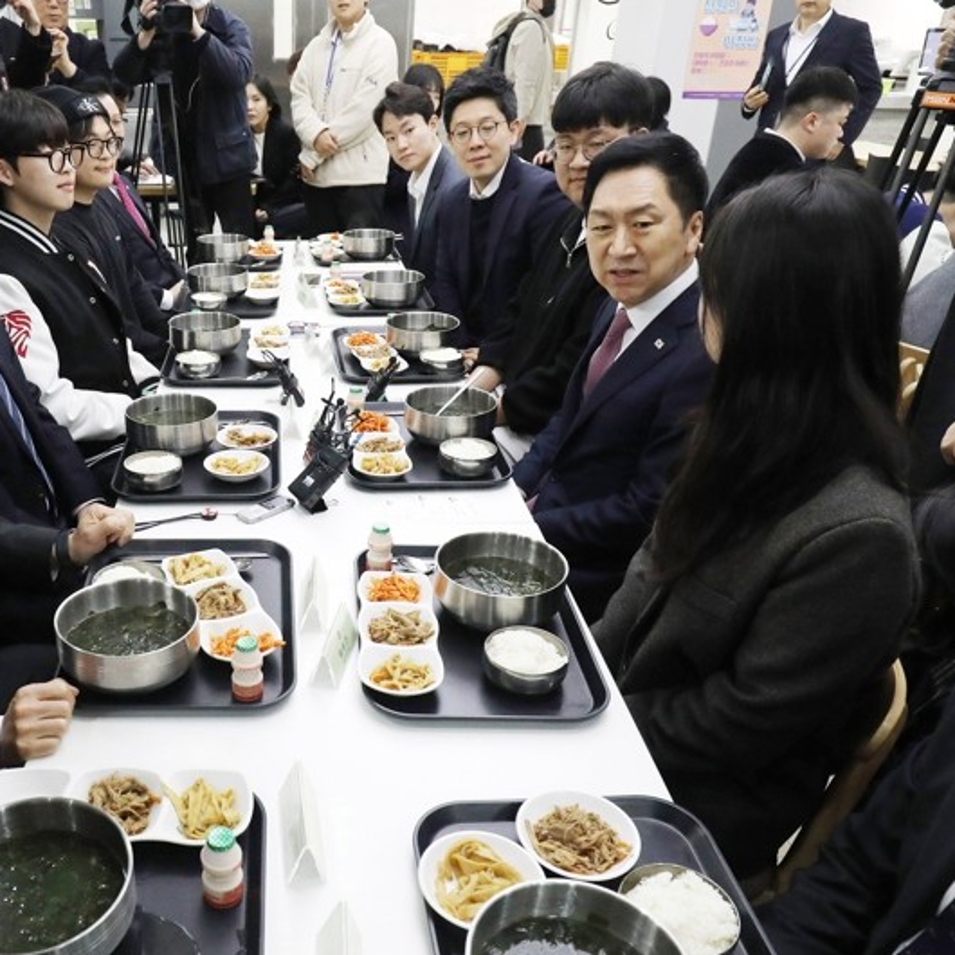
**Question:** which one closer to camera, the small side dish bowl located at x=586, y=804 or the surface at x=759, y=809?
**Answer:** The small side dish bowl located at x=586, y=804.

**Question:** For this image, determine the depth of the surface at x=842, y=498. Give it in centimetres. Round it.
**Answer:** About 106 cm.

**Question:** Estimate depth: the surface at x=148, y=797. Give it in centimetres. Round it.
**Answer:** About 96 cm.

